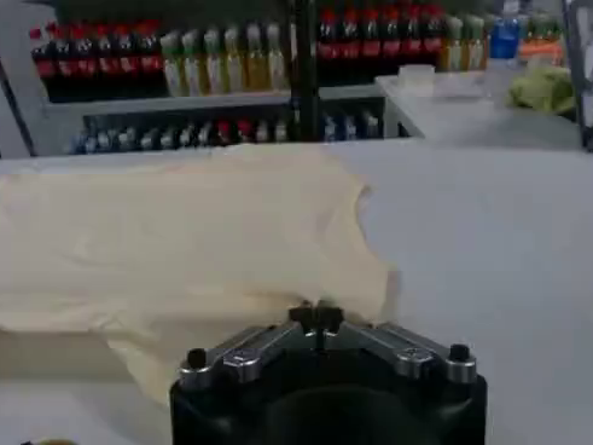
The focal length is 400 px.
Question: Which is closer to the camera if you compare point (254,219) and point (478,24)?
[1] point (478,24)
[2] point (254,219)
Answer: [2] point (254,219)

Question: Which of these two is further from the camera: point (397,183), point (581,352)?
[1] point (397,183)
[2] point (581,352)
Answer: [1] point (397,183)

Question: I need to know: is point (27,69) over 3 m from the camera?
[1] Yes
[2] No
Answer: [2] No

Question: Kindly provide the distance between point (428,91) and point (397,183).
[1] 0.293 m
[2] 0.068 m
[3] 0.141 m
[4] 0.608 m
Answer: [4] 0.608 m

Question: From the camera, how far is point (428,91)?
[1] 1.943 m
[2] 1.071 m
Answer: [2] 1.071 m

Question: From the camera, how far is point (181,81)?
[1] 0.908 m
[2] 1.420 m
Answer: [2] 1.420 m

